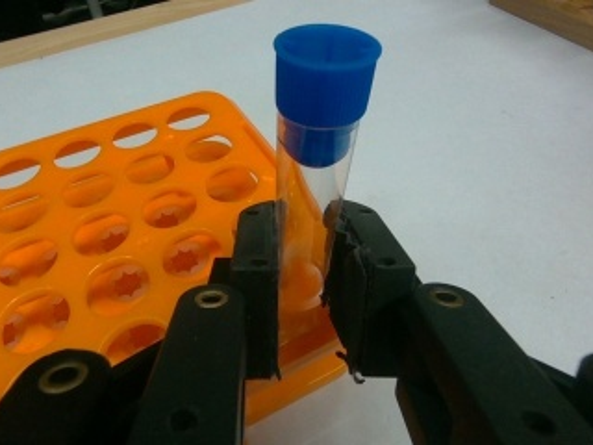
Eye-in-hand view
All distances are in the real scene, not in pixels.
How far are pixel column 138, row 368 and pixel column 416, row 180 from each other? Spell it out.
Seven inches
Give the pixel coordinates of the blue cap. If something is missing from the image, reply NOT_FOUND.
column 321, row 139
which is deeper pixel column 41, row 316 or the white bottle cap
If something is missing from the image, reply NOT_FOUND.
NOT_FOUND
